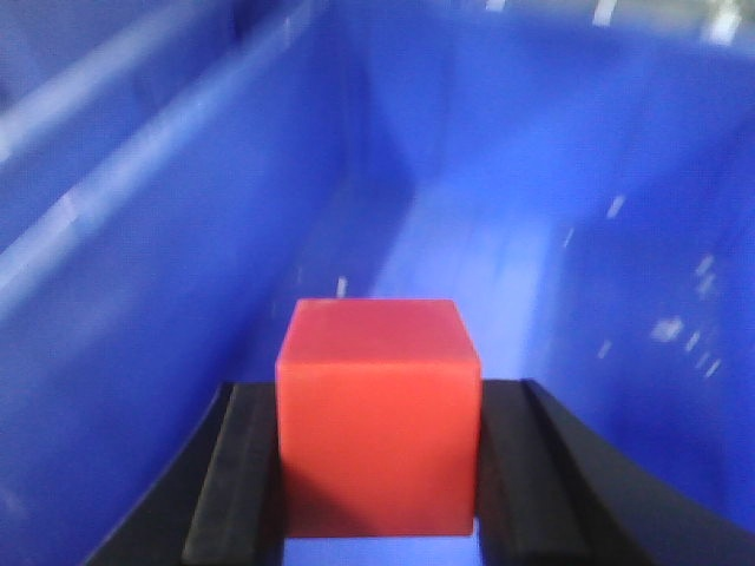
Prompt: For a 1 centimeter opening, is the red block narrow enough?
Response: No.

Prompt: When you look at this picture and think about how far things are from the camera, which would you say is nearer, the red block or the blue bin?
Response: red block

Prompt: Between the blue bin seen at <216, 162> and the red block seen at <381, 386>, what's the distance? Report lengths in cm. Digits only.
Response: 25.9

